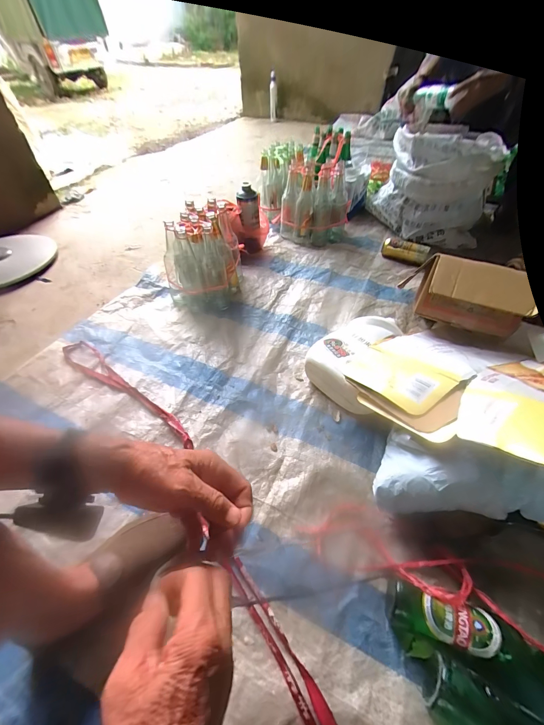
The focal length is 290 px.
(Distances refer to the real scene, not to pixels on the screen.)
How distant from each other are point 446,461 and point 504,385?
6.02 inches

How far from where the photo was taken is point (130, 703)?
0.594ft

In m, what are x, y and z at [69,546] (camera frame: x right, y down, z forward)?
(-0.364, 0.331, 0.528)

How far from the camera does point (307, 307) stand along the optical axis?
3.128ft

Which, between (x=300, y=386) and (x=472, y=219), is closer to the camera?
(x=300, y=386)

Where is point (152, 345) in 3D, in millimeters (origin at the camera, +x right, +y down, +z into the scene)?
(-354, -51, 869)

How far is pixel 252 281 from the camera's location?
103.8 centimetres

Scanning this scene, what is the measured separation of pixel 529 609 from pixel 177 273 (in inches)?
44.34

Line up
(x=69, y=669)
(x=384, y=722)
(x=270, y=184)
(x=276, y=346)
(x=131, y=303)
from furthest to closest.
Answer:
(x=270, y=184), (x=131, y=303), (x=276, y=346), (x=69, y=669), (x=384, y=722)

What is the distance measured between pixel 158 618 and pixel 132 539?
1.057ft

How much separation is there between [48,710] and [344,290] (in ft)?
3.616

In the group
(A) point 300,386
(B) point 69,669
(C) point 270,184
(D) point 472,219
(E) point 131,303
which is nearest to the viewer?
(B) point 69,669

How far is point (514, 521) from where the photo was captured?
539 millimetres

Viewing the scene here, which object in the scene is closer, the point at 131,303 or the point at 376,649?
the point at 376,649

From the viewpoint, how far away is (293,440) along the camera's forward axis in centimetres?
65.2

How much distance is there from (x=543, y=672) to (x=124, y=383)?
91.5 cm

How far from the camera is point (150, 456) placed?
28.7 centimetres

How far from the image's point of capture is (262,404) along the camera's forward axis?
725 mm

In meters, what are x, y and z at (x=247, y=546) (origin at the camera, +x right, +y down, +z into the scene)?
(-0.045, 0.330, 0.526)

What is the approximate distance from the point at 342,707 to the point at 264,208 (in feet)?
4.873

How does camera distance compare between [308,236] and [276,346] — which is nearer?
[276,346]

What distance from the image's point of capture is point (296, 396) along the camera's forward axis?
73.5 centimetres

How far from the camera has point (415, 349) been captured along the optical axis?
0.624 metres
